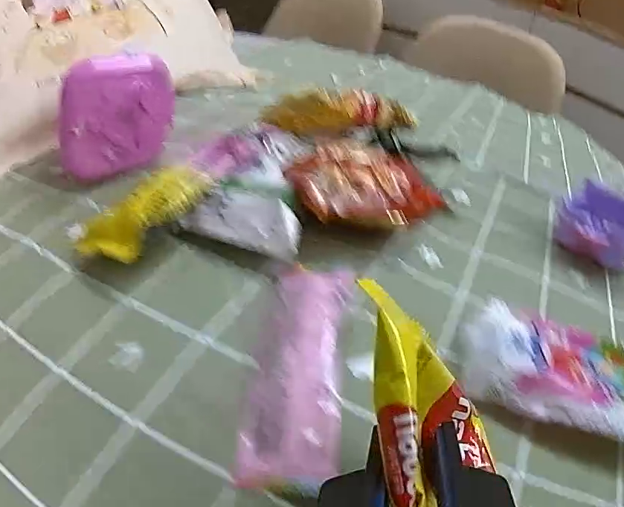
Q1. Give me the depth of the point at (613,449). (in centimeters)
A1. approx. 15.9 cm

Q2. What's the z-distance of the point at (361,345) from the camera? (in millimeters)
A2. approx. 201 mm

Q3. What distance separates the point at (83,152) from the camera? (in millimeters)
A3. approx. 275 mm

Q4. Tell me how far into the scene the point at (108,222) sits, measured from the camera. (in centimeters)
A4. approx. 22.3 cm

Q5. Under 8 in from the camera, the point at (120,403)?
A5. yep

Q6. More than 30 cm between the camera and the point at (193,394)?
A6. nope

